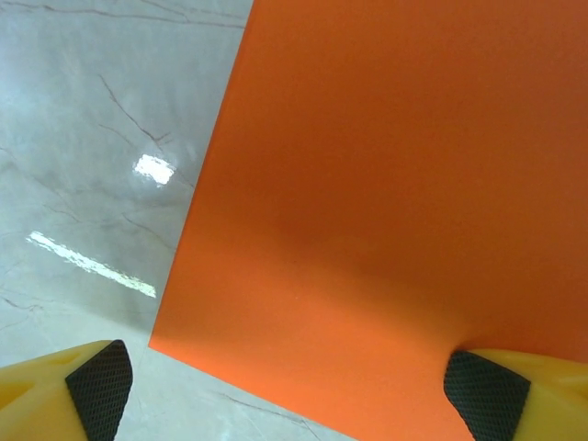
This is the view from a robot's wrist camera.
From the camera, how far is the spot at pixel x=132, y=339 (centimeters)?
Close to 9.3 centimeters.
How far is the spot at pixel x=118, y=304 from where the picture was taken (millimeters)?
I'd estimate 88 millimeters.
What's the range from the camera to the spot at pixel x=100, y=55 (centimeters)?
Around 6.2 centimeters.
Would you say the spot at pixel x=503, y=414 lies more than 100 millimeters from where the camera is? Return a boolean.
False
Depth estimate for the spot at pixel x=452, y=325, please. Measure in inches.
Close to 2.9 inches.
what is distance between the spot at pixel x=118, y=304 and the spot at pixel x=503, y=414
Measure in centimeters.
Around 8.9 centimeters.
